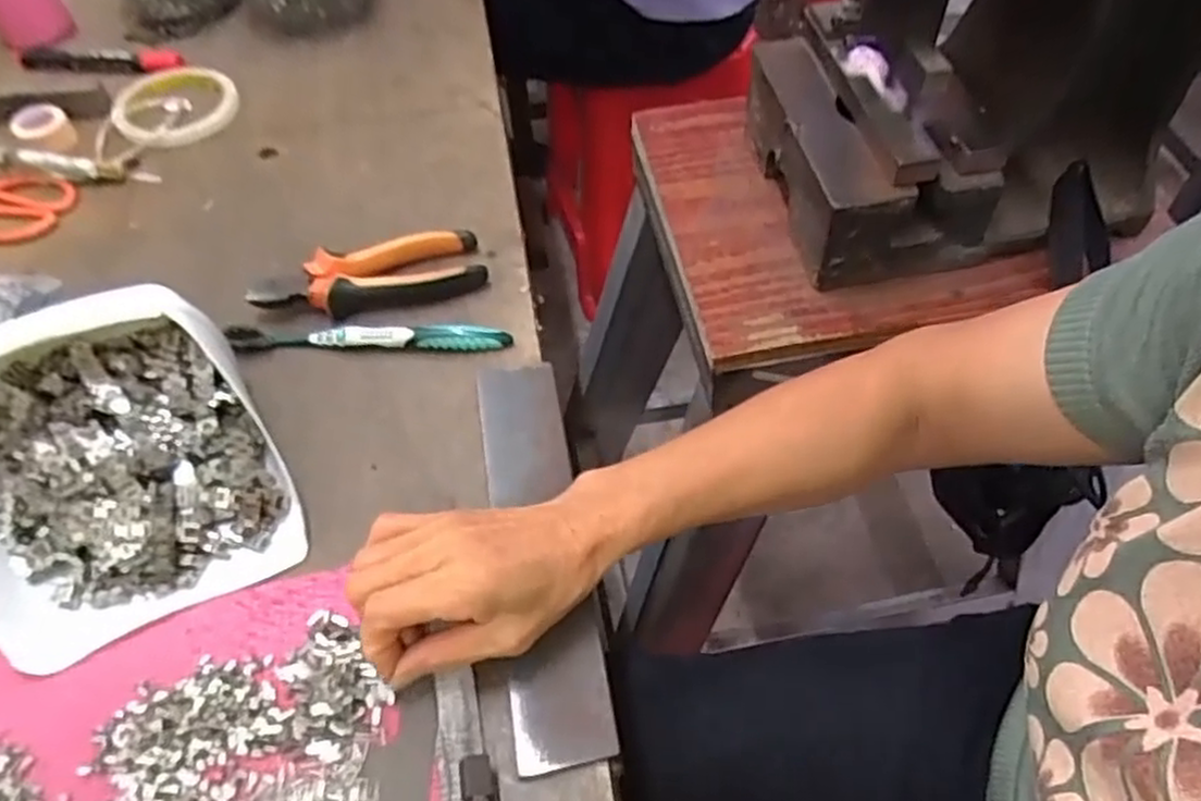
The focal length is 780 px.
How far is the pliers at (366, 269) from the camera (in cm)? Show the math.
Opposite edges: (253, 306), (488, 267)
Physical span parallel to the image plane ≈ 16.5 cm
Span in the image = √((488 − 253)² + (306 − 267)²) = 238 px
Distance from the camera = focal length × physical span / span in the image = 780 × 16.5 / 238 = 54.1 cm
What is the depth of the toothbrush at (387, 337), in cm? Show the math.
Opposite edges: (227, 339), (513, 339)
Physical span parallel to the image plane ≈ 18.9 cm
Span in the image = 513 − 227 = 286 px
Distance from the camera = focal length × physical span / span in the image = 780 × 18.9 / 286 = 51.5 cm
